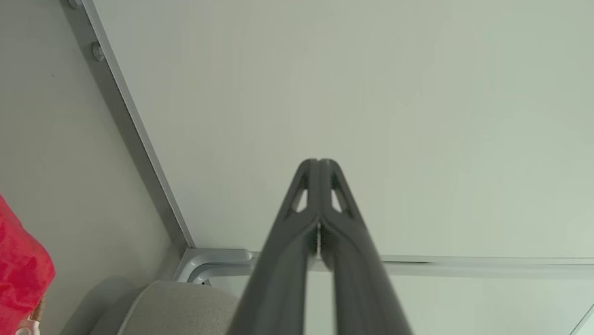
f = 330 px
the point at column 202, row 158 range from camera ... 71.9 centimetres
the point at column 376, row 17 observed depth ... 50.0 centimetres
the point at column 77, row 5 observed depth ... 59.8 centimetres
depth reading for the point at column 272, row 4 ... 51.0 centimetres
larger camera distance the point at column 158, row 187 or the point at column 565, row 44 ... the point at column 158, row 187
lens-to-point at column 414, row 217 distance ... 74.8 centimetres
